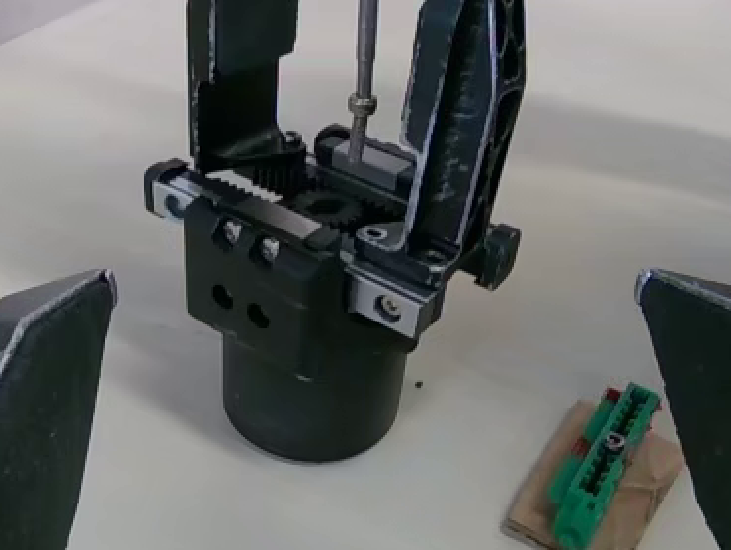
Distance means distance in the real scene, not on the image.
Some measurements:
How far is point (253, 521) from point (62, 305)?
Answer:
4.5 inches
Please report the distance between the lens and point (210, 181).
Answer:
7.0 inches
Point (639, 414) — depth?
Answer:
7.9 inches
Which object lies further away from the lens, point (730, 58) or point (253, 521)?
Answer:
point (730, 58)
